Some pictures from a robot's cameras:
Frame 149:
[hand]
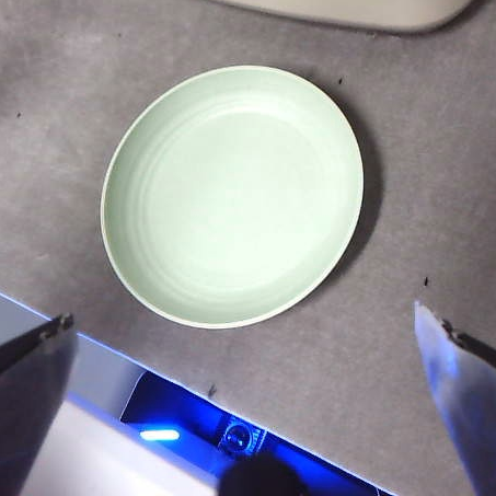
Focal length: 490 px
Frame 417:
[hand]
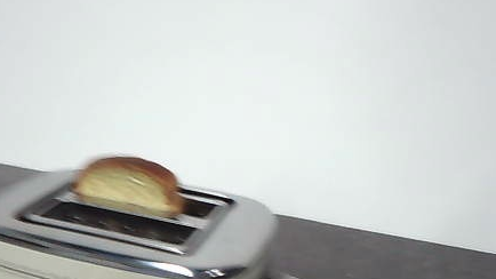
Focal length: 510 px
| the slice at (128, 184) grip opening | 4.9 cm |
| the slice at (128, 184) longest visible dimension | 9.5 cm |
